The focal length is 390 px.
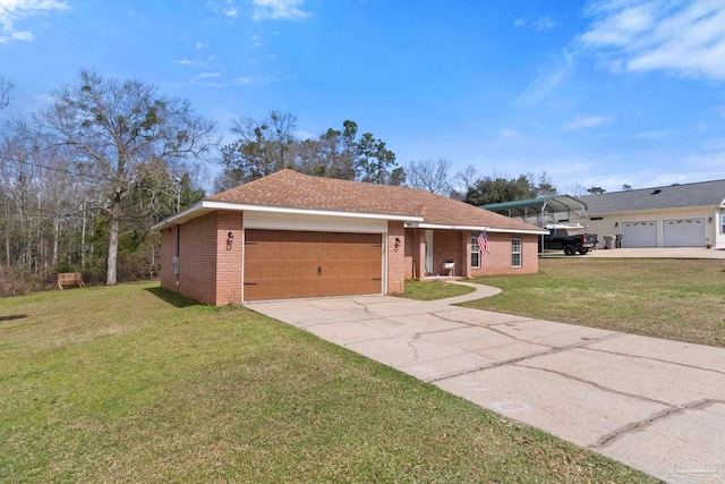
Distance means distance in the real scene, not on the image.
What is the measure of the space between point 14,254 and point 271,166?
20971 mm

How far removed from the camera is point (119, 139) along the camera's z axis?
2495 centimetres

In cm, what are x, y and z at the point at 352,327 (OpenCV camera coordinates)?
(-19, 169, 779)

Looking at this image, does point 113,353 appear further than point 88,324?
No

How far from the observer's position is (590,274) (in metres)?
17.9

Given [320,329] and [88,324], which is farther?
[88,324]

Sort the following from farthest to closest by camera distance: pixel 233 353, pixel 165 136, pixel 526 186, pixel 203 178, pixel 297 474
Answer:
pixel 526 186
pixel 203 178
pixel 165 136
pixel 233 353
pixel 297 474

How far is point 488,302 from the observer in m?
11.2

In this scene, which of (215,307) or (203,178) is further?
(203,178)

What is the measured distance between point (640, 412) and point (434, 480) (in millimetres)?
2367

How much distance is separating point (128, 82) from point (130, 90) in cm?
47

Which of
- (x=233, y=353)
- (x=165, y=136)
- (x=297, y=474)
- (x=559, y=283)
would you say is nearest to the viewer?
(x=297, y=474)

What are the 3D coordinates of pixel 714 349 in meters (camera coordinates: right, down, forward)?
(5.28, 1.62, 5.87)

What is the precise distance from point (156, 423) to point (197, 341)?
3.30 m

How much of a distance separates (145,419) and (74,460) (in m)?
0.72

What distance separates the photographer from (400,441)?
3.18m

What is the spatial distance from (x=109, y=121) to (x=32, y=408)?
2567cm

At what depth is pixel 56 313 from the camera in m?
11.7

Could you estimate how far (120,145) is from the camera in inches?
979

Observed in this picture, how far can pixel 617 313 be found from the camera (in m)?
9.05

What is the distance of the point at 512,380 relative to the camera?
15.1ft

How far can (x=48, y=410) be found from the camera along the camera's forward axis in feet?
13.1

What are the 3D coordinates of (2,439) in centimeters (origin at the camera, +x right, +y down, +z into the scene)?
(-312, 171, 339)
